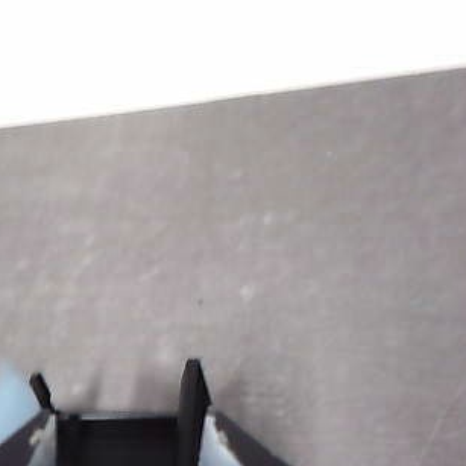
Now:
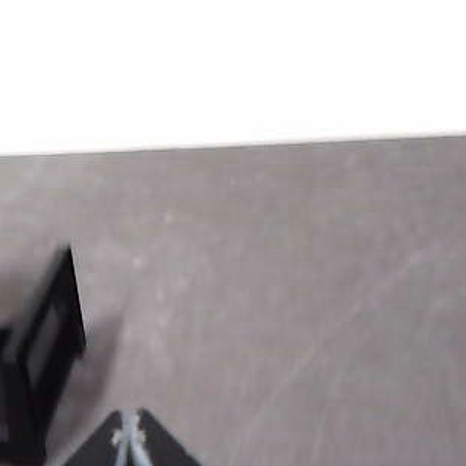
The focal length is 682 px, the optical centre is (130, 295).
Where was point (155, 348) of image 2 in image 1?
[284, 421]
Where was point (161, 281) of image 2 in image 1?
[275, 323]
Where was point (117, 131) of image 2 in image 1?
[194, 86]
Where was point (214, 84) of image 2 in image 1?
[299, 29]
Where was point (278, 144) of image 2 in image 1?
[373, 87]
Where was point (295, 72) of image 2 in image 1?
[391, 7]
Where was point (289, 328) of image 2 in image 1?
[413, 390]
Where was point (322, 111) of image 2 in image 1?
[422, 45]
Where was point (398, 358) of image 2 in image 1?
out of view
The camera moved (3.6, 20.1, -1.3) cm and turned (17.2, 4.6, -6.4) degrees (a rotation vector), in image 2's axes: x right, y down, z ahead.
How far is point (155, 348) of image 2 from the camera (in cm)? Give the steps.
Same point in image 1: (284, 421)
Lens distortion: small
Corrected for the turn = (284, 421) rotated by (-17.2, -4.6, 6.4) degrees = (212, 664)
Disparity in y = 664 − 348 = 316 px
Pixels from centre = 664 − 295 = 369 px
Depth = (focal length × move down − pixels from centre × move ahead) / disparity = (682 × 20.1 − 369 × (-1.3)) / 316 = (13708.2 − (-479.7)) / 316 = 14187.9 / 316 = 44.9 cm
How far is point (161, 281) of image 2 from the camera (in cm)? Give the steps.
Same point in image 1: (275, 323)
Lens distortion: small
Corrected for the turn = (275, 323) rotated by (-17.2, -4.6, 6.4) degrees = (210, 549)
Disparity in y = 549 − 281 = 268 px
Pixels from centre = 549 − 295 = 254 px
Depth = (focal length × move down − pixels from centre × move ahead) / disparity = (682 × 20.1 − 254 × (-1.3)) / 268 = (13708.2 − (-330.2)) / 268 = 14038.4 / 268 = 52.4 cm
